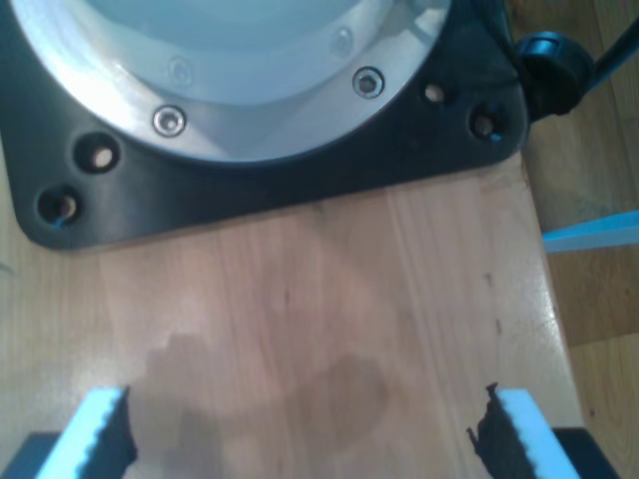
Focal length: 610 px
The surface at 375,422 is 0 millimeters above the table.
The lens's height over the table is 176 millimeters.
